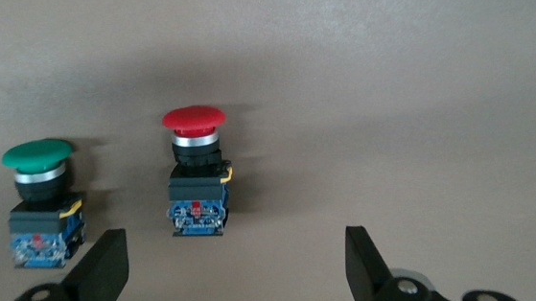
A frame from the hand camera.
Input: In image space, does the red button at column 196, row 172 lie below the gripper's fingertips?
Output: No
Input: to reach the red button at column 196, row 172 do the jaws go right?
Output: No
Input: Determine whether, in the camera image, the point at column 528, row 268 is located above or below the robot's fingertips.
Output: Below
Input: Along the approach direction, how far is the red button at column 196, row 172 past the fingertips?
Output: 6.9 centimetres
